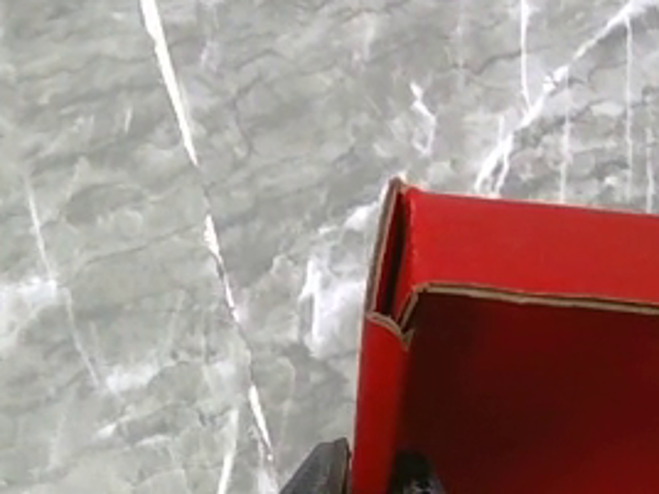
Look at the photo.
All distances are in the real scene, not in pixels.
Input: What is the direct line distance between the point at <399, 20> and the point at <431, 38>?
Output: 0.9 centimeters
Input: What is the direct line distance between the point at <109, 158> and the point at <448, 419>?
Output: 10.8 centimeters
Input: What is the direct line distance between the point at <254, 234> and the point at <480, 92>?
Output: 6.3 centimeters
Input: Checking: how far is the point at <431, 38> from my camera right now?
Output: 23.5 centimeters
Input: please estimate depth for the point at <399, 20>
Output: 23.7 centimeters
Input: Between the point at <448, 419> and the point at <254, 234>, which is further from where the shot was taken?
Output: the point at <254, 234>
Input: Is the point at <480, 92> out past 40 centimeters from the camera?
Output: no
